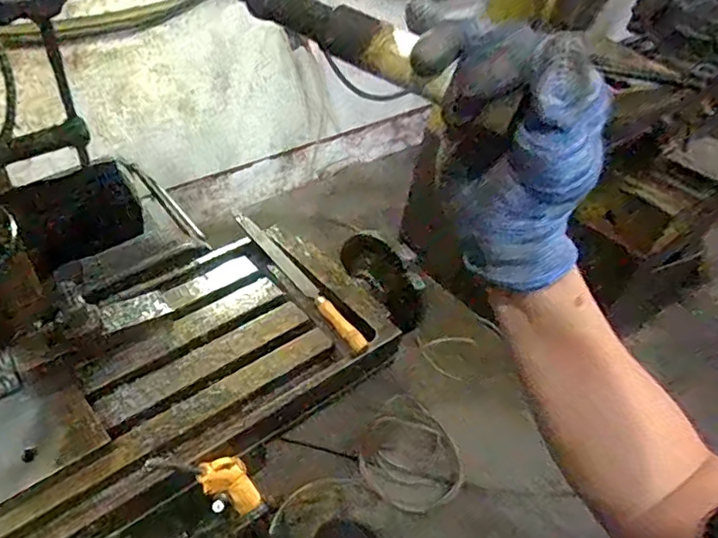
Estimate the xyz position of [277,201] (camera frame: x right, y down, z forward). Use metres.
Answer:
(-0.341, -0.271, 2.283)

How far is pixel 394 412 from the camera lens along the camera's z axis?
1.541 metres

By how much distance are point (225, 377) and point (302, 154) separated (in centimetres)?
175.1

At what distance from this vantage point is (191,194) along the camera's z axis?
1.968m

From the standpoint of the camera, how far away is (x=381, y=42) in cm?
29.1

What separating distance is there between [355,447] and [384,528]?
1.140ft

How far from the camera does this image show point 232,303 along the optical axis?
2.082 feet

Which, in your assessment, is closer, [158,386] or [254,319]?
[158,386]

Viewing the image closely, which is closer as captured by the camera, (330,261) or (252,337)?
(252,337)

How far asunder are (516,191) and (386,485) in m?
1.365

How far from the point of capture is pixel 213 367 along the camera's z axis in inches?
22.35

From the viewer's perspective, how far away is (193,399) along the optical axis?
21.14 inches

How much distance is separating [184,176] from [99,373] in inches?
58.85

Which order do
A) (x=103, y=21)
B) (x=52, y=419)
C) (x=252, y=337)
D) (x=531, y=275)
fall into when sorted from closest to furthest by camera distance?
(x=531, y=275) → (x=52, y=419) → (x=252, y=337) → (x=103, y=21)

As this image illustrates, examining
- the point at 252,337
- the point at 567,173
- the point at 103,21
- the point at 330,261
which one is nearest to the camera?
the point at 567,173

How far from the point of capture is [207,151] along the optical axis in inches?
76.38

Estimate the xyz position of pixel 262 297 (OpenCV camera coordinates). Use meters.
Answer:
(-0.118, 0.034, 0.659)

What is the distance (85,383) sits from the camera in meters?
0.513

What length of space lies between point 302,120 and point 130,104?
684 millimetres

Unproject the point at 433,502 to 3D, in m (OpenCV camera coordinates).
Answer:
(0.192, 0.620, 1.475)

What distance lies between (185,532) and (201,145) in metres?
1.556

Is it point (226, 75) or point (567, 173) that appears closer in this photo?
point (567, 173)

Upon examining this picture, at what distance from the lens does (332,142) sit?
2.271 meters
